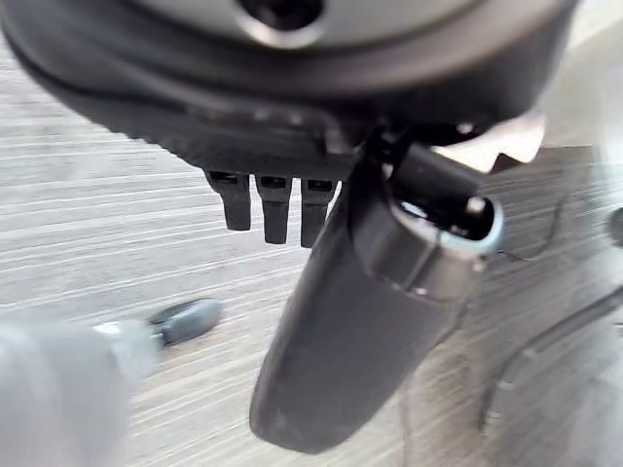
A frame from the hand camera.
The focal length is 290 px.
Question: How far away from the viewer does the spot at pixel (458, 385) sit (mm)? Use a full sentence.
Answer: Along the camera's viewing axis, the spot at pixel (458, 385) is 874 mm out.

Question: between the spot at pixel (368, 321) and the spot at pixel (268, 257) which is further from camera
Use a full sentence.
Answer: Of the two, the spot at pixel (368, 321) and the spot at pixel (268, 257), the farther is the spot at pixel (268, 257).

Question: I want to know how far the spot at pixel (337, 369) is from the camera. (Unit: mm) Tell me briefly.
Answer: The depth of the spot at pixel (337, 369) is 74 mm.

